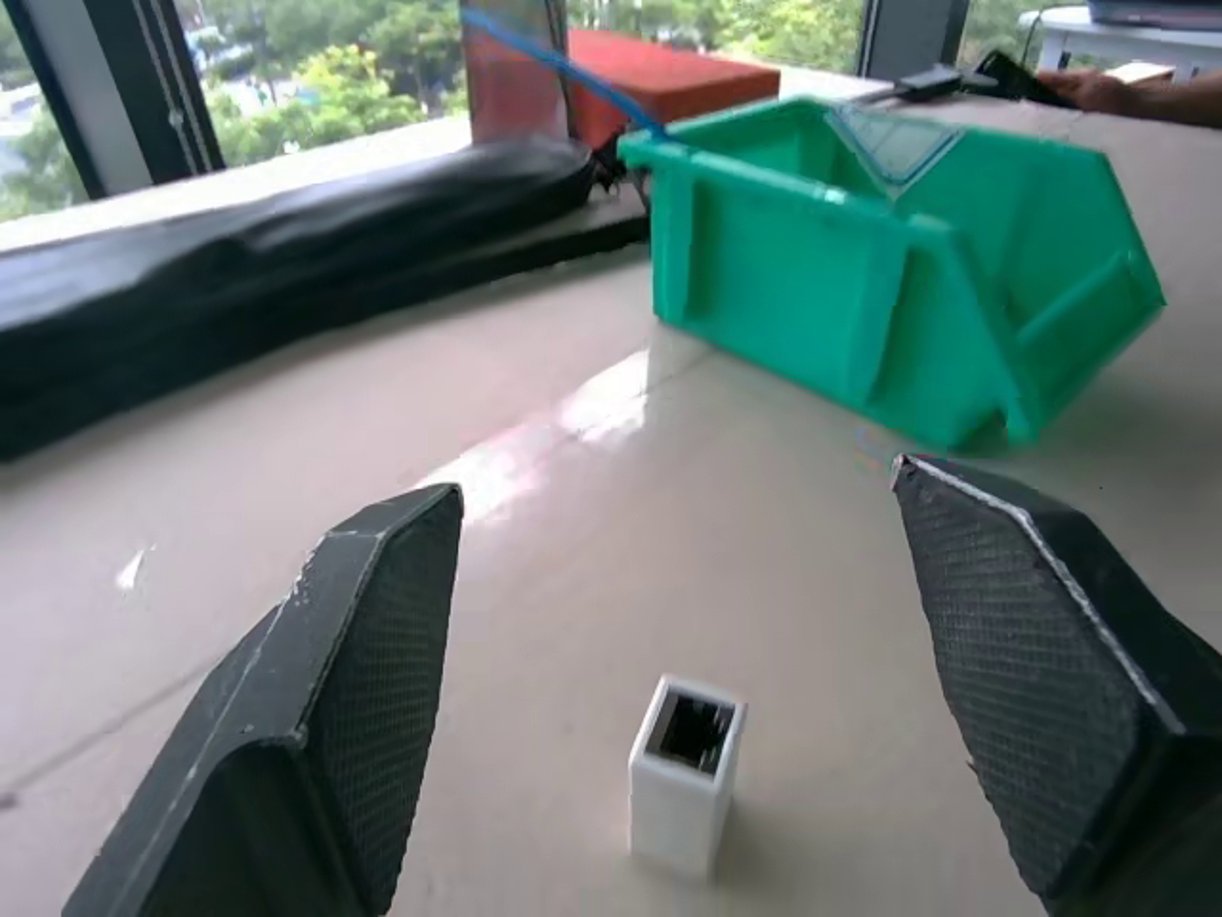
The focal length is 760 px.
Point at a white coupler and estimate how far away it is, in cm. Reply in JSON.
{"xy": [688, 772], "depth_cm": 13.6}
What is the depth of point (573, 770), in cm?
16.7
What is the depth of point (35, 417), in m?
0.273
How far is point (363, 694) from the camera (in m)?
0.067
